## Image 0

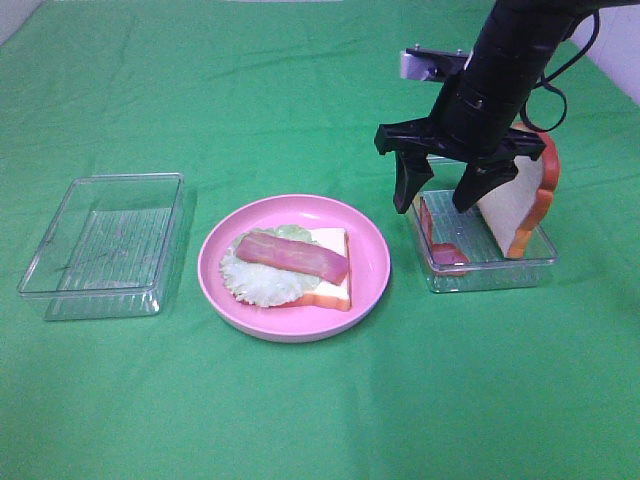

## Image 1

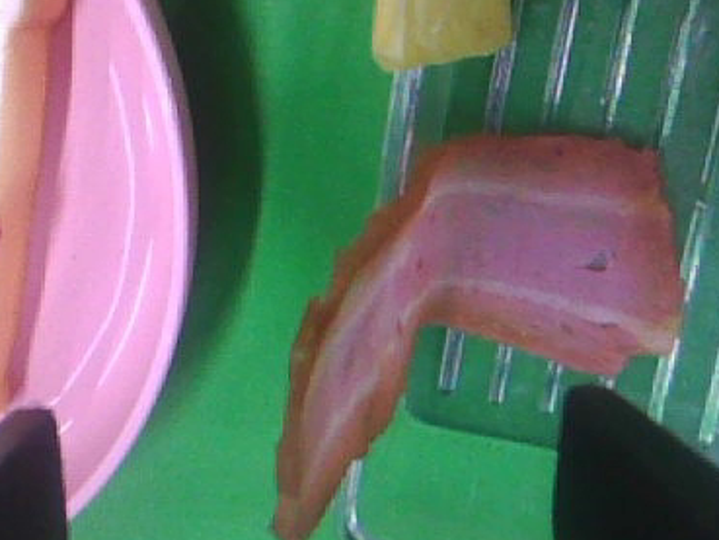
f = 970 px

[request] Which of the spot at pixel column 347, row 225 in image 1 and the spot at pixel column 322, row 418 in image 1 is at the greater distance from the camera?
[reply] spot at pixel column 347, row 225 in image 1
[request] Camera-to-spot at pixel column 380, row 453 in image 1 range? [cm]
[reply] 23.4
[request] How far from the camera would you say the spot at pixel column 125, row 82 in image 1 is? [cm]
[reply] 20.5
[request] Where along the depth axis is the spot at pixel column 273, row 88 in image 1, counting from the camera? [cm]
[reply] 21.2
